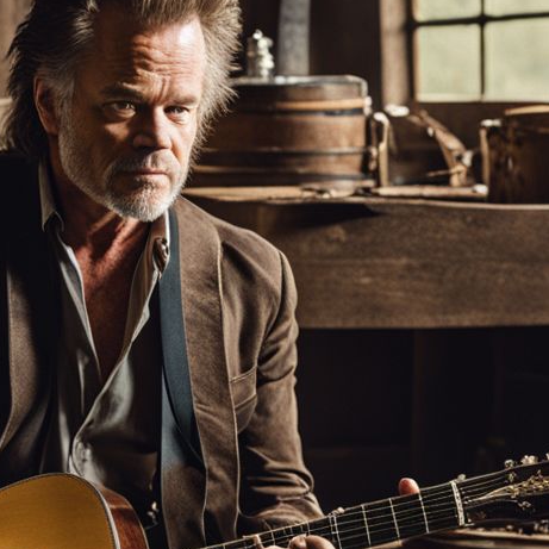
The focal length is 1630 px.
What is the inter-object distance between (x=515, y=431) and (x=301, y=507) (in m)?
2.04

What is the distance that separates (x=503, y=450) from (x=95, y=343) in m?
2.18

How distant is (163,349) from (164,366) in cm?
3

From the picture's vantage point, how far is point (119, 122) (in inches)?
104

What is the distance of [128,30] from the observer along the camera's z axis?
2643mm

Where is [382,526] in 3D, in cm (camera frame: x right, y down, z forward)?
(15, 36, 231)

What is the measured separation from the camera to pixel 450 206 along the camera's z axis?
3.72 metres

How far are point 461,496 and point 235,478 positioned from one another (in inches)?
19.5

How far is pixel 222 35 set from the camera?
9.16 feet

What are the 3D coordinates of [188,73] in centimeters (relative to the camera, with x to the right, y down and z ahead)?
(-14, -33, 266)

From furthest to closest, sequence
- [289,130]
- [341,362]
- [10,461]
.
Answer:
[341,362] > [289,130] > [10,461]

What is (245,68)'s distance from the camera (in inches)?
210

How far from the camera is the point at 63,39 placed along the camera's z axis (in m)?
2.70

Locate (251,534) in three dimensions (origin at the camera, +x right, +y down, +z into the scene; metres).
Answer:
(-0.04, 0.41, 2.57)

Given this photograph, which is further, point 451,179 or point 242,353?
point 451,179

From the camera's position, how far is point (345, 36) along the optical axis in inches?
210

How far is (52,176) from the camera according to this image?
110 inches

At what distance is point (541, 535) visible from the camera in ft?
11.4

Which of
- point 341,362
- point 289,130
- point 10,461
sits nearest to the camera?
point 10,461

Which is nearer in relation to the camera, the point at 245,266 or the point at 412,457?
the point at 245,266

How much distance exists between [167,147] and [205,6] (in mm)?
246

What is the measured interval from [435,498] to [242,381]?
530 mm

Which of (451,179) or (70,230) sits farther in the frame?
(451,179)
